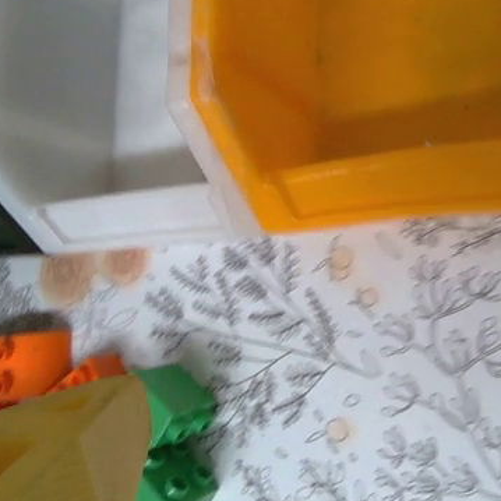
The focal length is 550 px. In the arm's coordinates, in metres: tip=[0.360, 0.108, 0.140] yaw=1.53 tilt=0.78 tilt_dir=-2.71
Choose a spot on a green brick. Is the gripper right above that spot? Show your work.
Green brick: pixel (180, 404)
Where the gripper would land: (470, 355)
Offset right in the image: about -0.116 m
Offset up in the image: about -0.020 m
Image right, in the arm's axes = (cos(yaw), sin(yaw)) = (cos(1.53), sin(1.53)) = (0.041, 0.999)
Image up, in the arm's axes = (-sin(yaw), cos(yaw)) = (-0.999, 0.041)
Move = offset right * image right + offset up * image up = -0.116 * (0.041, 0.999) + (-0.020) * (-0.999, 0.041) = (0.015, -0.117) m
New position = tip + move = (0.360, 0.108) + (0.015, -0.117) = (0.375, -0.009) m
Distance to move = sqrt(0.015^2 + (-0.117)^2) = 0.118 m
Lined up (within 0.02 m)? 0.118 >= 0.02, so no
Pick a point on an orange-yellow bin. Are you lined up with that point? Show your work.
Orange-yellow bin: pixel (398, 10)
Where the gripper would land: (470, 355)
Offset right in the image: about -0.019 m
Offset up in the image: about 0.146 m
Image right, in the arm's axes = (cos(yaw), sin(yaw)) = (cos(1.53), sin(1.53)) = (0.041, 0.999)
Image up, in the arm's axes = (-sin(yaw), cos(yaw)) = (-0.999, 0.041)
Move = offset right * image right + offset up * image up = -0.019 * (0.041, 0.999) + 0.146 * (-0.999, 0.041) = (-0.147, -0.013) m
New position = tip + move = (0.360, 0.108) + (-0.147, -0.013) = (0.213, 0.095) m
Distance to move = sqrt((-0.147)^2 + (-0.013)^2) = 0.148 m
Lined up (within 0.02 m)? 0.148 >= 0.02, so no
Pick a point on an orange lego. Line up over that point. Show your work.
Orange lego: pixel (13, 366)
Where the gripper would land: (470, 355)
Offset right in the image: about -0.224 m
Offset up in the image: about -0.007 m
Image right, in the arm's axes = (cos(yaw), sin(yaw)) = (cos(1.53), sin(1.53)) = (0.041, 0.999)
Image up, in the arm's axes = (-sin(yaw), cos(yaw)) = (-0.999, 0.041)
Move = offset right * image right + offset up * image up = -0.224 * (0.041, 0.999) + (-0.007) * (-0.999, 0.041) = (-0.002, -0.224) m
New position = tip + move = (0.360, 0.108) + (-0.002, -0.224) = (0.358, -0.116) m
Distance to move = sqrt((-0.002)^2 + (-0.224)^2) = 0.224 m
Lined up before moving (within 0.02 m)? 0.224 >= 0.02, so no
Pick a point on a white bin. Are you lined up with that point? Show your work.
White bin: pixel (69, 134)
Where the gripper would land: (470, 355)
Offset right in the image: about -0.183 m
Offset up in the image: about 0.106 m
Image right, in the arm's axes = (cos(yaw), sin(yaw)) = (cos(1.53), sin(1.53)) = (0.041, 0.999)
Image up, in the arm's axes = (-sin(yaw), cos(yaw)) = (-0.999, 0.041)
Move = offset right * image right + offset up * image up = -0.183 * (0.041, 0.999) + 0.106 * (-0.999, 0.041) = (-0.113, -0.178) m
New position = tip + move = (0.360, 0.108) + (-0.113, -0.178) = (0.247, -0.070) m
Distance to move = sqrt((-0.113)^2 + (-0.178)^2) = 0.211 m
Lined up (within 0.02 m)? 0.211 >= 0.02, so no
